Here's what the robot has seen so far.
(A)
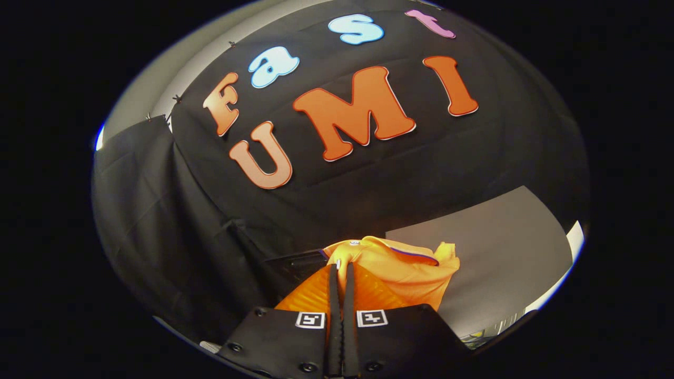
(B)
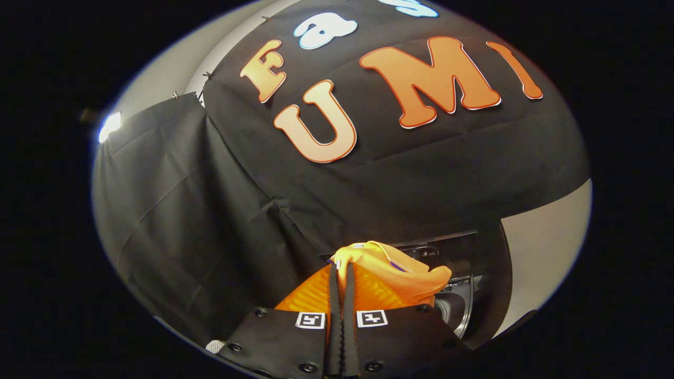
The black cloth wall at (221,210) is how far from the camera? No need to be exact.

Around 63 centimetres.

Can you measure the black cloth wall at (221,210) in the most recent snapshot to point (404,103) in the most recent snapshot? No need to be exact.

I'd say 88 centimetres.

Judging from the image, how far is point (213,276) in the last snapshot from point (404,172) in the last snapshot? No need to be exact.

About 97 centimetres.

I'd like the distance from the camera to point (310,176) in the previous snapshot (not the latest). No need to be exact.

I'd say 73 centimetres.

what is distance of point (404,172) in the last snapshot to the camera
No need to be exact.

61 centimetres, roughly.

